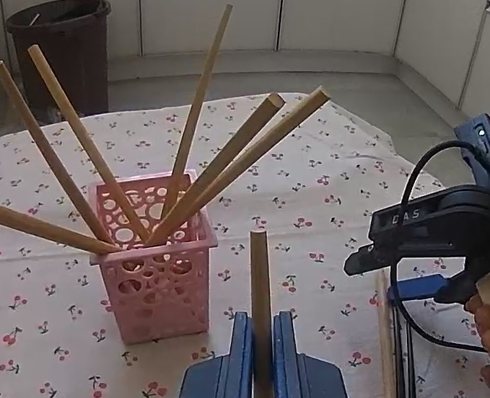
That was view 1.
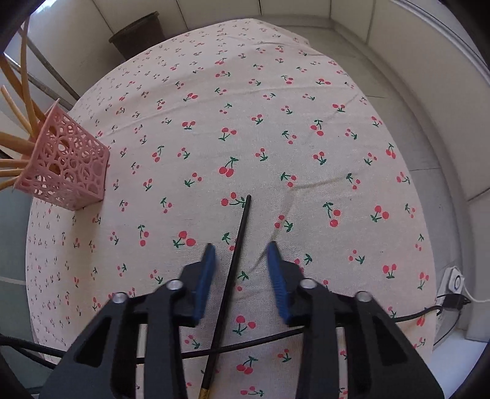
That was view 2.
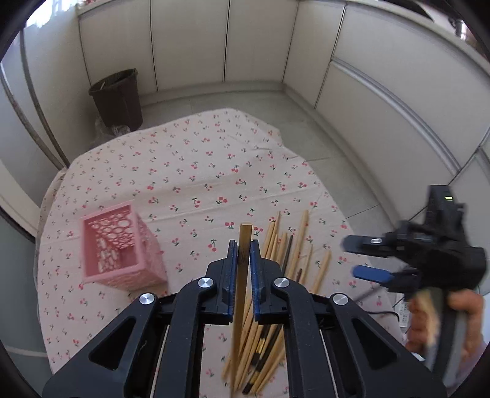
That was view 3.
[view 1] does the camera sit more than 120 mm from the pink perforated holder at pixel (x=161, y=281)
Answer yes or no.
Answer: yes
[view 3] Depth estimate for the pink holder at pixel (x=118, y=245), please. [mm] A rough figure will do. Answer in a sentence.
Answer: Looking through the camera, the pink holder at pixel (x=118, y=245) is about 223 mm away.
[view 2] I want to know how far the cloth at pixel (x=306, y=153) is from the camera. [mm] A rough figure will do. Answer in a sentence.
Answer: Relative to the camera, the cloth at pixel (x=306, y=153) sits at a depth of 143 mm.
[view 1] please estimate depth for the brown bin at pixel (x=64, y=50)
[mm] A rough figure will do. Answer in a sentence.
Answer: The distance between the camera and the brown bin at pixel (x=64, y=50) comes out to 899 mm.
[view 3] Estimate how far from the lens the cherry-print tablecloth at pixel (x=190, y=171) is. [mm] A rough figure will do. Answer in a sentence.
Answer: The range from the camera to the cherry-print tablecloth at pixel (x=190, y=171) is 326 mm.
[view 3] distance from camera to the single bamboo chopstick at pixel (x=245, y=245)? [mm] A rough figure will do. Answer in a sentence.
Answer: From where the picture was taken, the single bamboo chopstick at pixel (x=245, y=245) is about 120 mm away.
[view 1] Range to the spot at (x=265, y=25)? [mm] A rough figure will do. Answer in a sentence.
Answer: The spot at (x=265, y=25) is at a depth of 1252 mm.
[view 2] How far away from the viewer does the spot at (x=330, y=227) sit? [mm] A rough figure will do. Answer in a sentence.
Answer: The spot at (x=330, y=227) is at a depth of 123 mm.
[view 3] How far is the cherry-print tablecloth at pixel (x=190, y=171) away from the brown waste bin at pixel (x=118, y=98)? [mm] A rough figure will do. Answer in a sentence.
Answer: distance from the cherry-print tablecloth at pixel (x=190, y=171) to the brown waste bin at pixel (x=118, y=98) is roughly 666 mm
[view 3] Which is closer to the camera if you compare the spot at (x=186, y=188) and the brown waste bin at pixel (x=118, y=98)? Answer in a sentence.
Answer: Measured from the camera, the closer of the spot at (x=186, y=188) and the brown waste bin at pixel (x=118, y=98) is the spot at (x=186, y=188).
